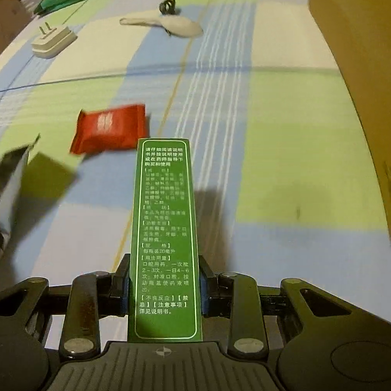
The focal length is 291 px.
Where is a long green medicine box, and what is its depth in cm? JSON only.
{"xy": [166, 234], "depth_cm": 11.5}
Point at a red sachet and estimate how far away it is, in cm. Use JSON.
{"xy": [109, 128], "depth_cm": 24.5}
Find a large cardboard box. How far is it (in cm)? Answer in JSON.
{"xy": [376, 53], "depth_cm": 14.3}
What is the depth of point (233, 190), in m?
0.205
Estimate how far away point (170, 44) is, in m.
0.329
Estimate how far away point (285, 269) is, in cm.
16.5
